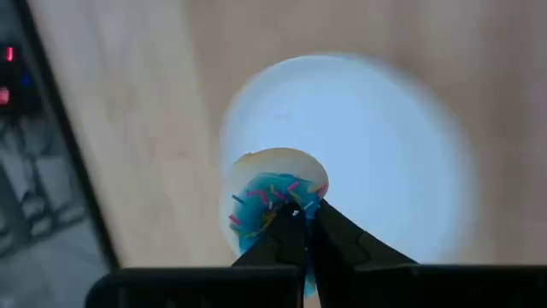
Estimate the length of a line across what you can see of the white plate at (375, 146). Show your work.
Physical size ≈ 20.5 cm
Edge pixels: (240, 92), (475, 196)
Apparent size = √((475 − 240)² + (196 − 92)²) = 257 px
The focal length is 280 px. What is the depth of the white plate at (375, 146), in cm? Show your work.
Distance from the camera = focal length × physical size / apparent size = 280 × 20.5 / 257 = 22.3 cm
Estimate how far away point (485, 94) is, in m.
0.17
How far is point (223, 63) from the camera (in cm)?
26.2
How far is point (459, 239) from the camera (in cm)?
20.7
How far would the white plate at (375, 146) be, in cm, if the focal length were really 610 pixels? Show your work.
Distance from the camera = focal length × physical size / apparent size = 610 × 20.5 / 257 = 48.7 cm
